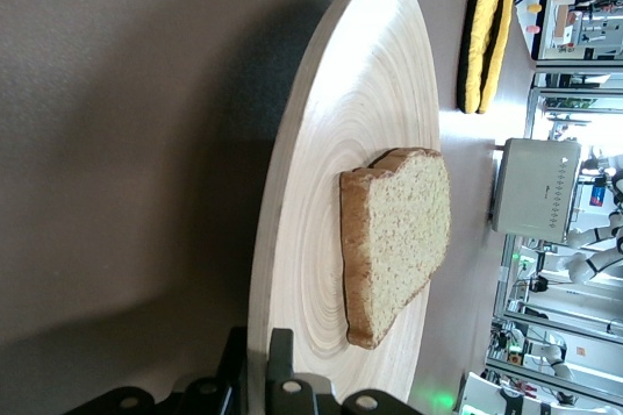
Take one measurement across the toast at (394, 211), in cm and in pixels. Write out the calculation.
Actual size ≈ 11.1 cm
Edge pixels: (392, 149), (398, 313)
Apparent size = √((398 − 392)² + (313 − 149)²) = 164 px
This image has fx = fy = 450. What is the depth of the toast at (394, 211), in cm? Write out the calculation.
Depth = focal length × actual size ÷ apparent size = 450 × 11.1 ÷ 164 = 30.5 cm
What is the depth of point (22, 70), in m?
0.121
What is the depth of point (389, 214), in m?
0.278
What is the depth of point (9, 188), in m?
0.123
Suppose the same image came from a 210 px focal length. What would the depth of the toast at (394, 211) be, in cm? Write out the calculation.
Depth = focal length × actual size ÷ apparent size = 210 × 11.1 ÷ 164 = 14.2 cm
